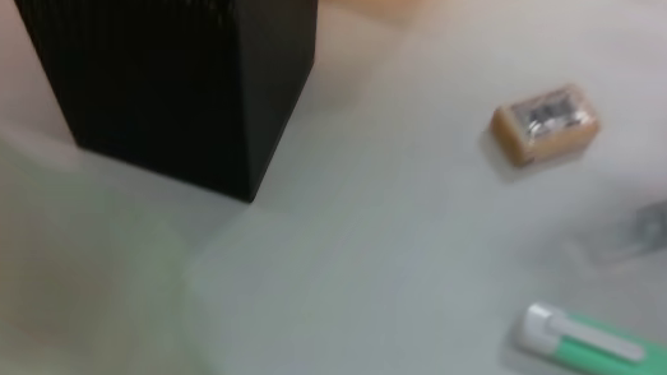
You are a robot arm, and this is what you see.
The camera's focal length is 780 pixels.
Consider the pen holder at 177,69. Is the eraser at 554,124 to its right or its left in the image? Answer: Right.
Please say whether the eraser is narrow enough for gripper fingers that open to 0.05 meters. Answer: Yep.
